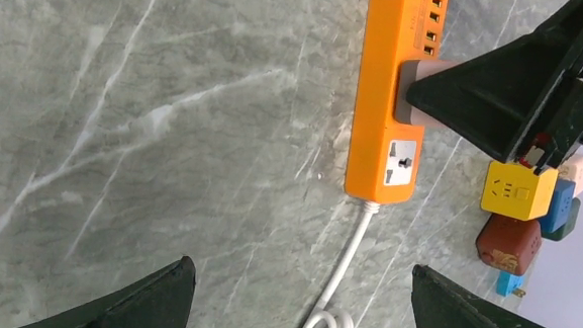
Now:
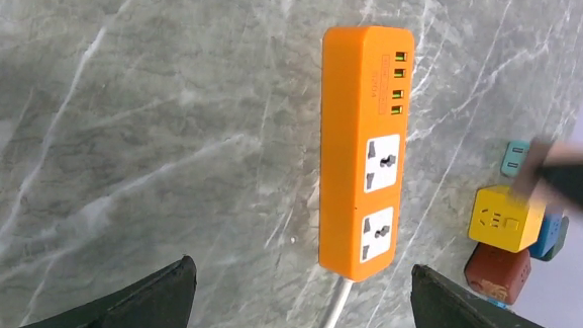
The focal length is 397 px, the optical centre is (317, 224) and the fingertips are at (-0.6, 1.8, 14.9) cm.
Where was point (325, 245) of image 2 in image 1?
[352, 172]
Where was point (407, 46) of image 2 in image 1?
out of view
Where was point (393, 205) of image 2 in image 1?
[417, 140]
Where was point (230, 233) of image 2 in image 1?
[267, 158]
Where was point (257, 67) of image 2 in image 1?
[296, 10]
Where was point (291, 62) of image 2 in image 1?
[325, 10]
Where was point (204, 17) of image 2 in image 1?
out of view
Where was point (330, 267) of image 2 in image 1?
[355, 194]
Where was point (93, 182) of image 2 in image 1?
[160, 90]
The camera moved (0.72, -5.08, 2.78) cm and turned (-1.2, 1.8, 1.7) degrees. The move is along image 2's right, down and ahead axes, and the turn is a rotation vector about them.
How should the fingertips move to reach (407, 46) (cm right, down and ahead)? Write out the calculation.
In image 1: out of view, so can't triangulate
Estimated depth ~ 23.8 cm
Right of the camera = (x - centre x) * depth / focal length = (407 - 317) * 23.8 / 397 = 5.4 cm
Down from the camera = (y - centre y) * depth / focal length = (46 - 224) * 23.8 / 397 = -10.7 cm
Offset = (right, down, depth) - fingertips = (5.4, -10.7, 23.8) - (-0.6, 1.8, 14.9) = (6.0, -12.5, 8.9) cm
Between the fingers? no
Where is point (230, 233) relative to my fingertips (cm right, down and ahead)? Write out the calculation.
In image 1: (267, 158)
Lens distortion: small
With the camera's turn undone = (267, 158) rotated by (1.2, -1.8, -1.7) degrees = (252, 151)
Shift in y = 151 - 233 = -82 px
Pixels from centre = 151 - 224 = -73 px
Depth = (focal length * move down - pixels from centre * move ahead) / shift = (397 * (-5.08) - (-73) * 2.78) / (-82) = (-2016.76 - (-202.94)) / (-82) = -1813.82 / (-82) = 22.1 cm
Right of the camera = (x - centre x) * depth / focal length = (230 - 317) * 22.1 / 397 = -4.8 cm
Down from the camera = (y - centre y) * depth / focal length = (233 - 224) * 22.1 / 397 = 0.5 cm
Offset = (right, down, depth) - fingertips = (-4.8, 0.5, 22.1) - (-0.6, 1.8, 14.9) = (-4.2, -1.3, 7.2) cm
Between the fingers? no
